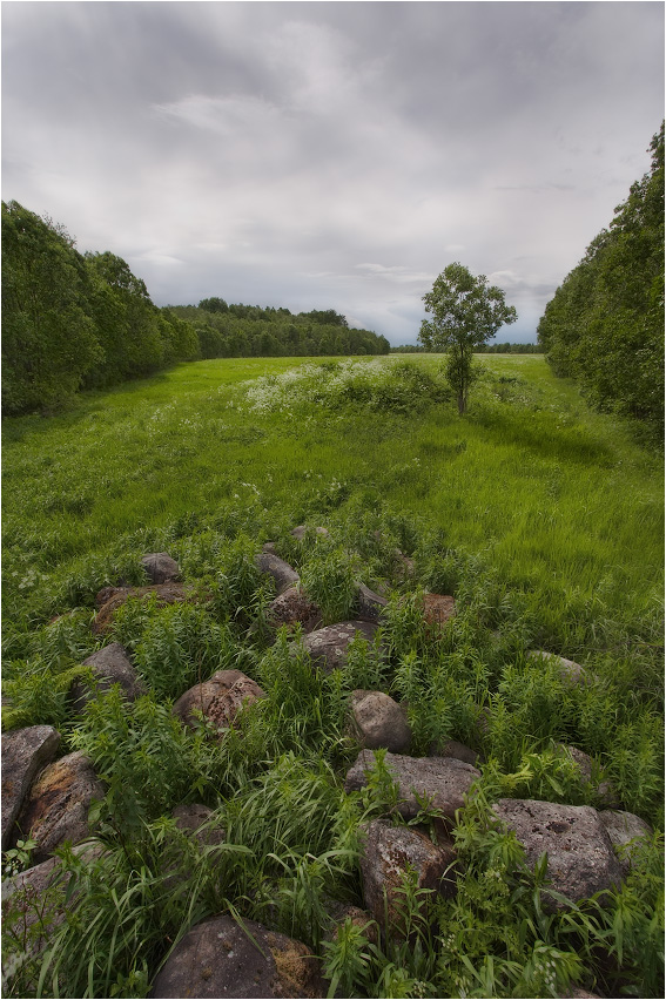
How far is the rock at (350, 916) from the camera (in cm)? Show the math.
Endpoints: (324, 932), (378, 932)
Actual size ~ 34.1 cm
Size in pixels = 378 - 324 = 54 px
Focal length ~ 430 px
Distance from the camera = focal length * actual size / size in pixels = 430 * 34.1 / 54 = 271.5 cm
